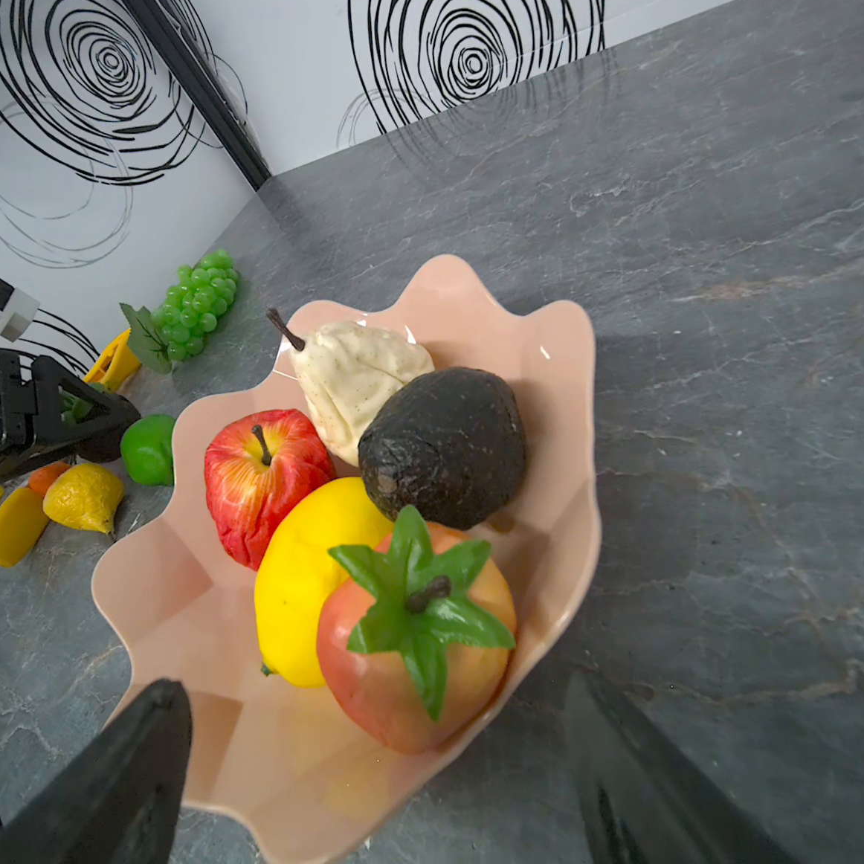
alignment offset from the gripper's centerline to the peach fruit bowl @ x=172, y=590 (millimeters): left by 101; down by 103
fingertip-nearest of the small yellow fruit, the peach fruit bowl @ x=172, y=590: peach fruit bowl
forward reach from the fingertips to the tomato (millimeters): 26
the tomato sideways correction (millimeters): right by 11
